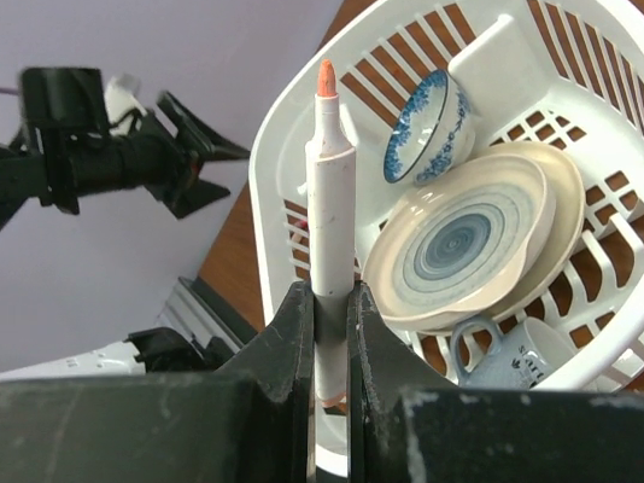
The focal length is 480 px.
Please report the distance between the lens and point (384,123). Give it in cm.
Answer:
Estimated at 54.7 centimetres.
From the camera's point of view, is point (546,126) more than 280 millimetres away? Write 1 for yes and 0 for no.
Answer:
1
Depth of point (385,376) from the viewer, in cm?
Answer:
It's 8.0 centimetres away.
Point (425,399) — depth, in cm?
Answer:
Around 4.0 centimetres.
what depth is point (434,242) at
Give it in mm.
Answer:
About 431 millimetres.
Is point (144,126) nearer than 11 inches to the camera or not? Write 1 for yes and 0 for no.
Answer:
0
